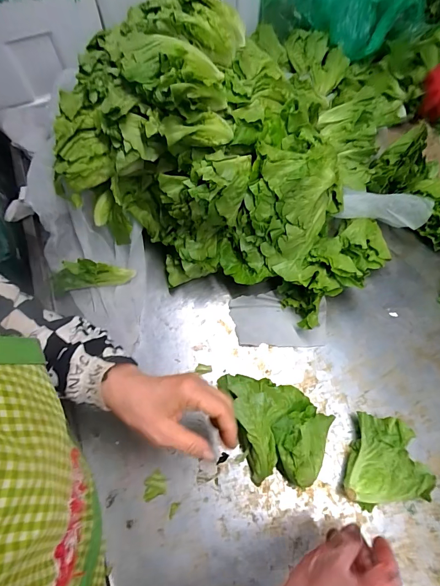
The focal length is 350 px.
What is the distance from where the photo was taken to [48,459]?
0.247m

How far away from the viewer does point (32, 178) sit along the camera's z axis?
56.2 centimetres

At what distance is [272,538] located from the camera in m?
0.425

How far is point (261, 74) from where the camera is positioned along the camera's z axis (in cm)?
50.1

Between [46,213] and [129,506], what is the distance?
44.1 centimetres

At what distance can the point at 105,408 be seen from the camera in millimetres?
365

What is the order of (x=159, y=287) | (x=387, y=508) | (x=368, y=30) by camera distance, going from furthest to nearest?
(x=368, y=30), (x=159, y=287), (x=387, y=508)

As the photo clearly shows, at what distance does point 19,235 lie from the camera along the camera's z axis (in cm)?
86.5

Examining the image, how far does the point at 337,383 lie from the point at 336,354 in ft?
0.138

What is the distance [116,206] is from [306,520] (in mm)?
493

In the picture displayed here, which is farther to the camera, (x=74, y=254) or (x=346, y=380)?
(x=74, y=254)

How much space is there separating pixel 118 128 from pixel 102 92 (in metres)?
0.078

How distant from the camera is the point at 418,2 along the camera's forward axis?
709 millimetres

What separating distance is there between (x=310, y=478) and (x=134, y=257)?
41.7 cm

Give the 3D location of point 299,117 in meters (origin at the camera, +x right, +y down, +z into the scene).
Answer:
(0.111, -0.246, 0.486)

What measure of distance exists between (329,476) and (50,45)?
951 mm

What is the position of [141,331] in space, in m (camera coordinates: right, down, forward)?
(-0.121, 0.060, 0.543)

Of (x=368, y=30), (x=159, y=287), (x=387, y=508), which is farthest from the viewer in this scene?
(x=368, y=30)

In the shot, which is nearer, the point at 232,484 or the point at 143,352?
the point at 232,484

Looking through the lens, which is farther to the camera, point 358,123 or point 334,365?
point 358,123

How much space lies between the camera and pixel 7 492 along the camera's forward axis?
201 millimetres

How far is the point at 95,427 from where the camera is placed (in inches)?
19.13

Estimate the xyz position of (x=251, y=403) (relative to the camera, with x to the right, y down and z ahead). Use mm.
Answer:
(40, 141, 445)
